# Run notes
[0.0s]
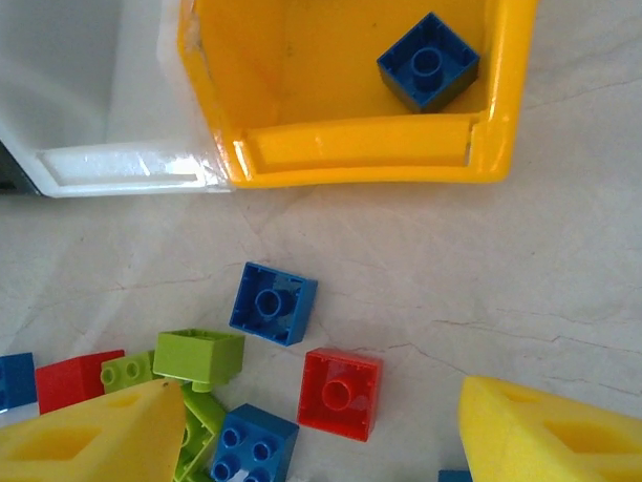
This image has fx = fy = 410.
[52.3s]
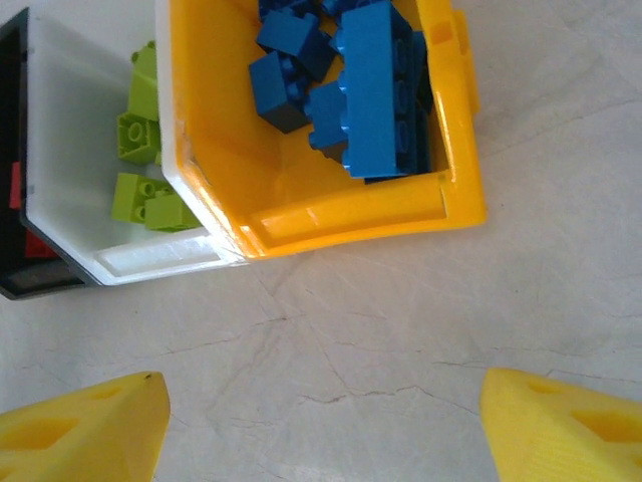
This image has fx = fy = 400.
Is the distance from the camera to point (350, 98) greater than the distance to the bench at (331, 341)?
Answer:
No.
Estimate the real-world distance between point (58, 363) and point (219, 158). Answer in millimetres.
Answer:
268
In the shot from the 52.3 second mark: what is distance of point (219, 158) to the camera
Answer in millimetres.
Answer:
193
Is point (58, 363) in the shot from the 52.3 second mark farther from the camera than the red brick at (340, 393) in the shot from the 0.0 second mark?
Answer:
Yes.
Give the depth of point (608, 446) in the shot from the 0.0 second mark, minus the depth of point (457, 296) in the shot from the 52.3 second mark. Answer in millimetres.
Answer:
-124
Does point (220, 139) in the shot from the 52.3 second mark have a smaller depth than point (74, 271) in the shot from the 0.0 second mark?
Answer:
Yes.
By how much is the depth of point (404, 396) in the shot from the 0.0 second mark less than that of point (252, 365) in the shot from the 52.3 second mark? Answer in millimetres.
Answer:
55
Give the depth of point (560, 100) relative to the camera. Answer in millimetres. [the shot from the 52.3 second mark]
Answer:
178
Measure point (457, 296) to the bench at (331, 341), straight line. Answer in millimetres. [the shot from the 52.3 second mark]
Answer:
73
